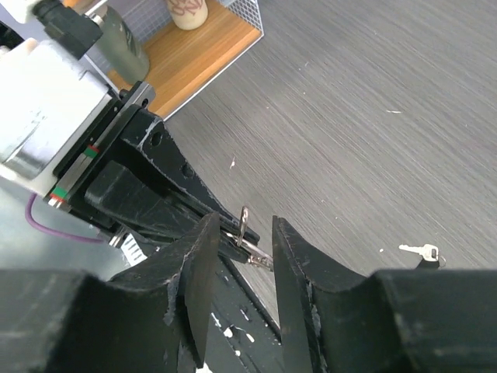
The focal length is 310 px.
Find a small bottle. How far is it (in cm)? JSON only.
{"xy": [189, 13], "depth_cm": 60.2}
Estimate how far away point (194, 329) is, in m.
0.087
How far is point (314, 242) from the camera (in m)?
0.468
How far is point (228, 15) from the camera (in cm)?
63.4
